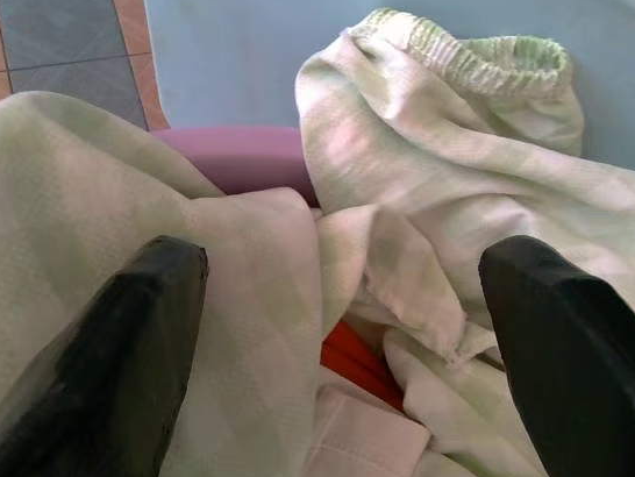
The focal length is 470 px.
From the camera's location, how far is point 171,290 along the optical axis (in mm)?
78

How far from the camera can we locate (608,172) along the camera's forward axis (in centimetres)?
14.1

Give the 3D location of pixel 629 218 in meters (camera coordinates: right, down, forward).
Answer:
(0.096, -0.006, 0.145)

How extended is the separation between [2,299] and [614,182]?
15.7 centimetres

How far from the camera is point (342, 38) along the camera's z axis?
0.15m

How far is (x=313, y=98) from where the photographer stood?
15.5 cm

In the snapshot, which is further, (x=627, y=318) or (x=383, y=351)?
(x=383, y=351)

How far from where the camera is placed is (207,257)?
0.11m

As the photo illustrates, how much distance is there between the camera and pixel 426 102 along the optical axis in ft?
0.49

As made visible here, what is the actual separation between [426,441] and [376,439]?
18 millimetres

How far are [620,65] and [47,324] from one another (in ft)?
0.60

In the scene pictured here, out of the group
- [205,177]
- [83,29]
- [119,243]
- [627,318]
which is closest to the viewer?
[627,318]

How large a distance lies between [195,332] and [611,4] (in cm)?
15.5

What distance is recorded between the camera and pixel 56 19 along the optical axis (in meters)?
0.79

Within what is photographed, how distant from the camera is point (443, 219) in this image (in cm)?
16.2

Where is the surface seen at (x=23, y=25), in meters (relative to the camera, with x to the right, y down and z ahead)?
(-0.498, -0.362, 0.778)

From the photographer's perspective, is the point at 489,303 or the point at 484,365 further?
the point at 484,365

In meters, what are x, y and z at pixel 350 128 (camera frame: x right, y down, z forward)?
(0.011, -0.036, 0.154)

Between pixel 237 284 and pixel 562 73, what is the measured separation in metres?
0.13

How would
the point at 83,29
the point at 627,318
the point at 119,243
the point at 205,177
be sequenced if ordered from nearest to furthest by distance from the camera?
the point at 627,318 → the point at 119,243 → the point at 205,177 → the point at 83,29

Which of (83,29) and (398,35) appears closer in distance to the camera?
(398,35)

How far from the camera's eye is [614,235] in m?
0.15
